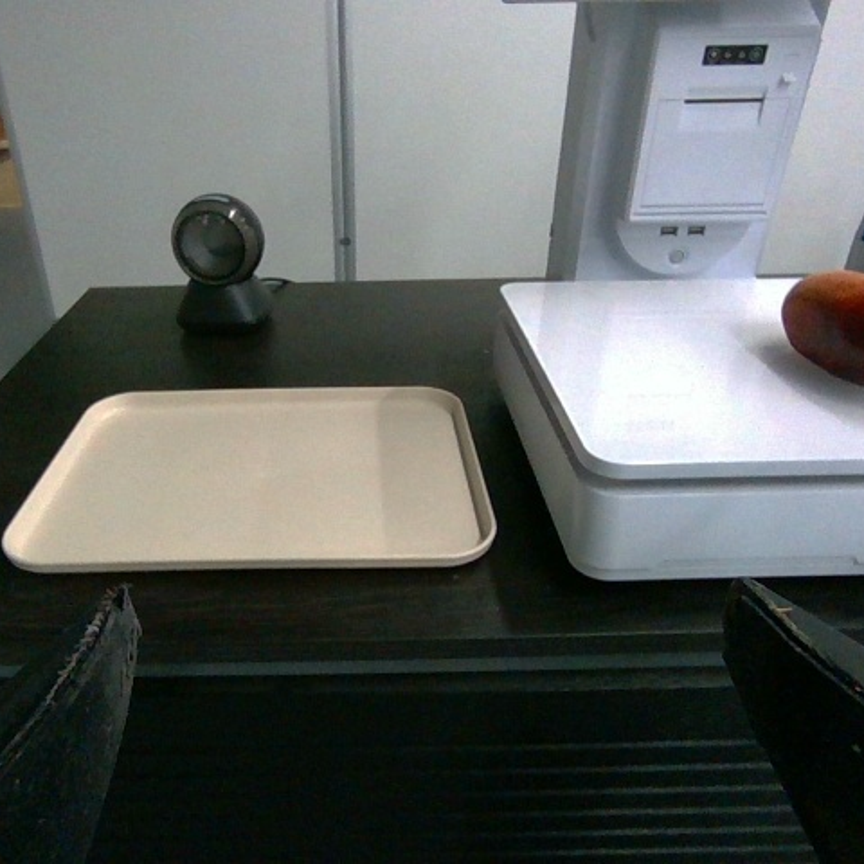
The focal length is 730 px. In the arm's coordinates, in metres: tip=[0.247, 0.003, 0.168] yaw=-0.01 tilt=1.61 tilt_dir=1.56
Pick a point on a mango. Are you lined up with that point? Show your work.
Mango: at (857, 328)
Where the gripper would land if lowered straight down: below the image
Gap right in the image ≈ 0.267 m
Gap up in the image ≈ 0.307 m
Image right, in the arm's axes = (cos(yaw), sin(yaw)) = (cos(-0.01), sin(-0.01)) = (1.000, -0.010)
Image up, in the arm's axes = (-sin(yaw), cos(yaw)) = (0.010, 1.000)
Move = gap right · image right + gap up · image up = 0.267 · (1.000, -0.010) + 0.307 · (0.010, 1.000) = (0.270, 0.304) m
Goal = tip + move = (0.247, 0.003) + (0.270, 0.304) = (0.517, 0.307) m
Distance to move = √(0.270² + 0.304²) = 0.407 m
Lined up (within 0.02 m)? 0.407 ≥ 0.02, so no
